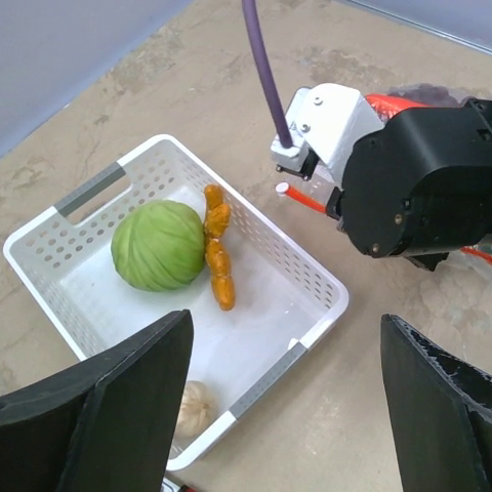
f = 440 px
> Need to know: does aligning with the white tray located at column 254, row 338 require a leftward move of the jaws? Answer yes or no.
Yes.
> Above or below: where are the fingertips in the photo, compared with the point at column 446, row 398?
Above.
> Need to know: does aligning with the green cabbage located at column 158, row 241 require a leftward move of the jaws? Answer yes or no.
Yes.
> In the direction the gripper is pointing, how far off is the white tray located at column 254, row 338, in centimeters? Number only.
15.8
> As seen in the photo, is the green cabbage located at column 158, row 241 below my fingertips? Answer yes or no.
No.
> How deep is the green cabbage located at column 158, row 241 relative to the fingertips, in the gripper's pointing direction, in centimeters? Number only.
21.2
